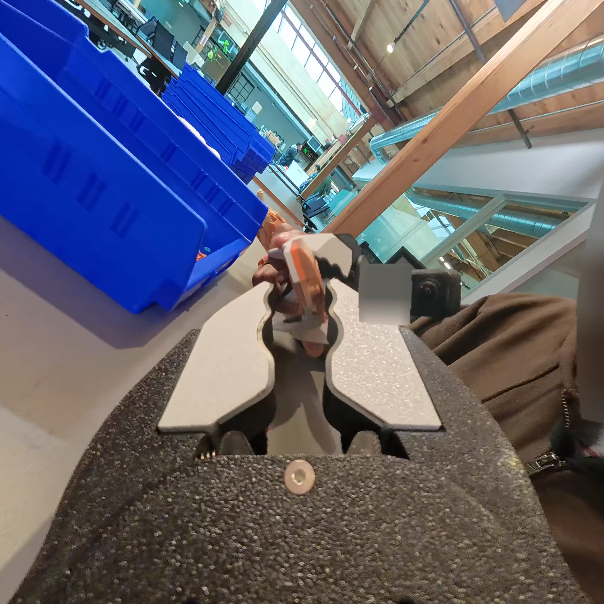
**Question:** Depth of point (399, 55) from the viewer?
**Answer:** 424 cm.

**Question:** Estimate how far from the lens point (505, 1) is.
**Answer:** 143 cm.

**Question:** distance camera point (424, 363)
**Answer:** 8 cm.

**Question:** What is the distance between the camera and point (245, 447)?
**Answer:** 6 cm.

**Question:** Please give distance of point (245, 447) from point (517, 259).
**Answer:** 273 cm.

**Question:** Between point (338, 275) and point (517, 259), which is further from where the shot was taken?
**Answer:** Point (517, 259).

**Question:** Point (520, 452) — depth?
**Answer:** 23 cm.

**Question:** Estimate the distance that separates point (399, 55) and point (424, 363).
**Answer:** 605 cm.

